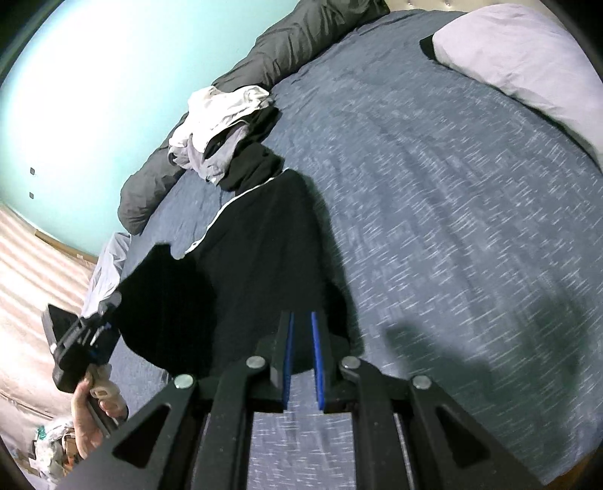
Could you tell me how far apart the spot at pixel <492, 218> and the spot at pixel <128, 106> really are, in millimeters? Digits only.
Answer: 1564
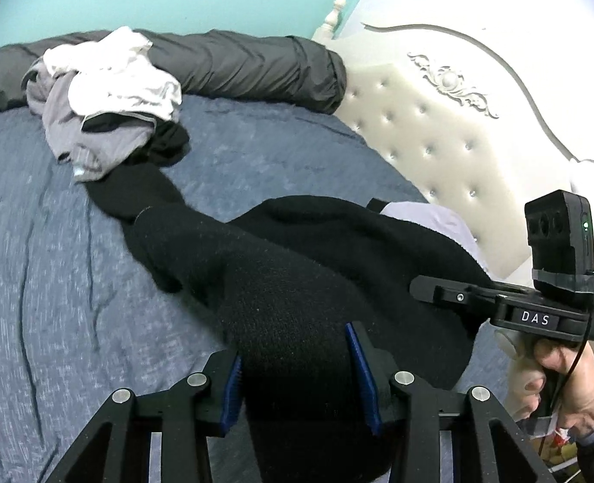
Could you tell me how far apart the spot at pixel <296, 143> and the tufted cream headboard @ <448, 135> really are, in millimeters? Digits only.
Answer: 471
